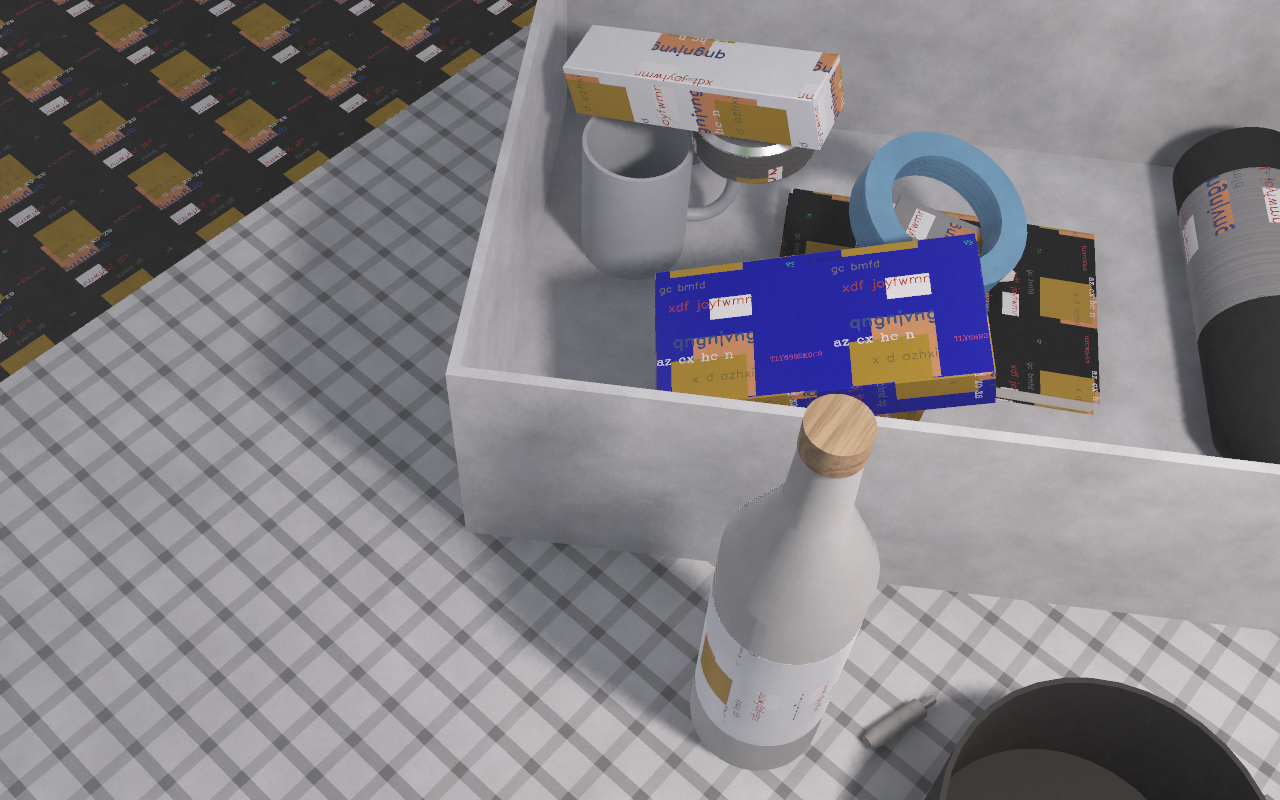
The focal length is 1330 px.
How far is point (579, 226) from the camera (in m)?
0.984
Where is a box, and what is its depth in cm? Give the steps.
Pixel: (832, 327)
Edge pixels: (655, 358), (987, 317)
Apparent size = √((987 − 655)² + (358 − 317)²) = 335 px
Actual size ≈ 18.9 cm
Distance from the camera = focal length × actual size / apparent size = 1330 × 18.9 / 335 = 75.0 cm
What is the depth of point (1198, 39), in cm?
94.5
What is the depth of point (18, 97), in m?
2.280
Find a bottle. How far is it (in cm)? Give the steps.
Pixel: (788, 597)
Edge pixels: (716, 566), (872, 597)
Apparent size = √((872 − 716)² + (597 − 566)²) = 159 px
Actual size ≈ 7.3 cm
Distance from the camera = focal length × actual size / apparent size = 1330 × 7.3 / 159 = 61.1 cm
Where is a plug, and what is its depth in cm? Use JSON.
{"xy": [897, 722], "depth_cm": 76.7}
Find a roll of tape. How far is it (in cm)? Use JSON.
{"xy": [957, 173], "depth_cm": 85.9}
